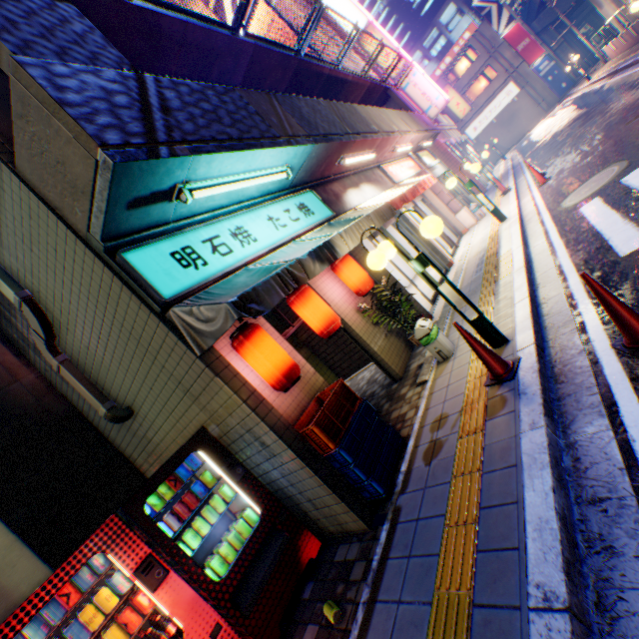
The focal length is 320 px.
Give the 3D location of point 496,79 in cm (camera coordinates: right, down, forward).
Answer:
(1981, -2684, 3572)

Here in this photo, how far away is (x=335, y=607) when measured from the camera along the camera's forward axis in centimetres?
288

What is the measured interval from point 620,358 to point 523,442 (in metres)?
1.25

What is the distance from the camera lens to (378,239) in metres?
15.6

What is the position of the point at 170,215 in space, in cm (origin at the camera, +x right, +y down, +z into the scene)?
(-182, -127, 390)

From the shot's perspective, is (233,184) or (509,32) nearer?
(233,184)

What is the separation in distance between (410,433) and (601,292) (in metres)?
2.71

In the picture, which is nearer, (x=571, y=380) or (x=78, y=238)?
(x=571, y=380)

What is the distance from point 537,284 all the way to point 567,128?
1690 centimetres

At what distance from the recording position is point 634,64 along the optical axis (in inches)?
607

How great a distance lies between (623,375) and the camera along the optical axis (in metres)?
2.81

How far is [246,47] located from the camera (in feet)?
22.9

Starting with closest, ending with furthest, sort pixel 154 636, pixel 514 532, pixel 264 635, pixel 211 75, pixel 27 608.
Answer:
pixel 514 532 → pixel 27 608 → pixel 154 636 → pixel 264 635 → pixel 211 75

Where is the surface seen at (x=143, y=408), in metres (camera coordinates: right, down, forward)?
(-2.62, 1.33, 4.75)

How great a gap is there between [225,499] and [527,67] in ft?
159

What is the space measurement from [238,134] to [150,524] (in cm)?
456

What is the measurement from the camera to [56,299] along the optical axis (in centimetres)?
434

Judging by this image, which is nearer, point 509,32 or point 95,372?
point 95,372

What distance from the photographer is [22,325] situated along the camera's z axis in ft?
17.8

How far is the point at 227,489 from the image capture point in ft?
12.3

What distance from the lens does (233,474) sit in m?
3.75

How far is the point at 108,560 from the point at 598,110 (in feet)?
67.9

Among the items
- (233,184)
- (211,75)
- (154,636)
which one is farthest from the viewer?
(211,75)
